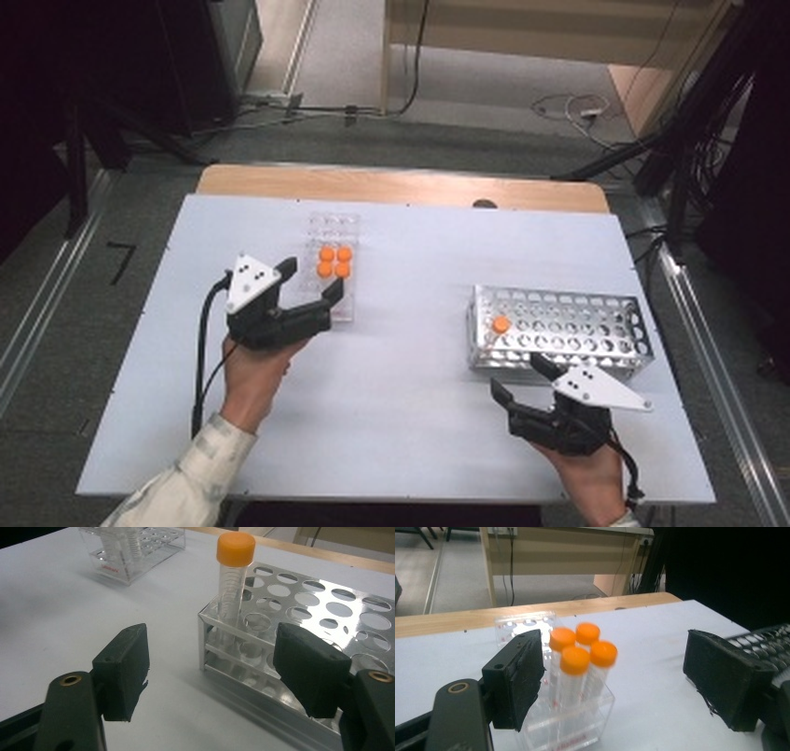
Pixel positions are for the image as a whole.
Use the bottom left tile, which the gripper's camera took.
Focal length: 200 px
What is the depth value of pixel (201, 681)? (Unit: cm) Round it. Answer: About 20 cm.
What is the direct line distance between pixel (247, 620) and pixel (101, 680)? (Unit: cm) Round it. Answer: About 11 cm.
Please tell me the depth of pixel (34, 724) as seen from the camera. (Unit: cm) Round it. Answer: About 6 cm.
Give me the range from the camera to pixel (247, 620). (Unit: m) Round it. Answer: About 0.15 m.
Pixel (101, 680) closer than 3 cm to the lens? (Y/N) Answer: N.
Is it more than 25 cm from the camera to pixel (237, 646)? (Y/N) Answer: N.
